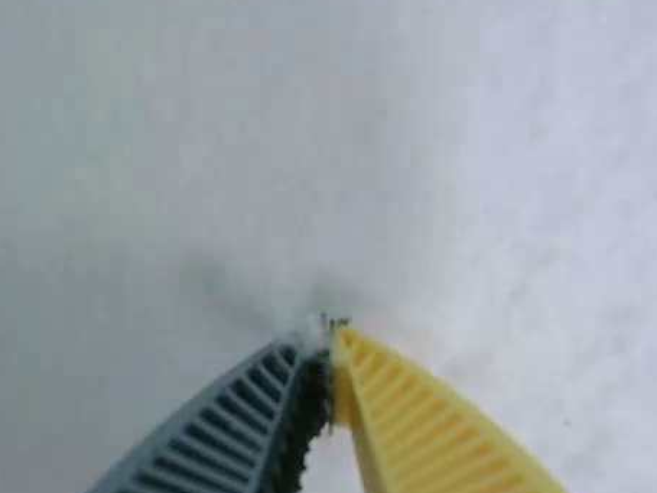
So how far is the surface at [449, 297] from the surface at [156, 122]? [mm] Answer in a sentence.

The actual distance between the surface at [449, 297] and the surface at [156, 122] is close to 66 mm.

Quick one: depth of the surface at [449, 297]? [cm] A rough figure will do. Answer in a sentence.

The surface at [449, 297] is at a depth of 13 cm.

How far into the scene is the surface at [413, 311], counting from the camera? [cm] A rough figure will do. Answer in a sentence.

Looking through the camera, the surface at [413, 311] is about 13 cm away.

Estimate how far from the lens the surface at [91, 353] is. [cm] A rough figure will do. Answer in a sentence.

The estimated depth of the surface at [91, 353] from the camera is 13 cm.

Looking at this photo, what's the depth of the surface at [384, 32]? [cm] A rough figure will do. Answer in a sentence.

The range from the camera to the surface at [384, 32] is 12 cm.

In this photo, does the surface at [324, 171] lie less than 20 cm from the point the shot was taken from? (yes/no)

Yes.

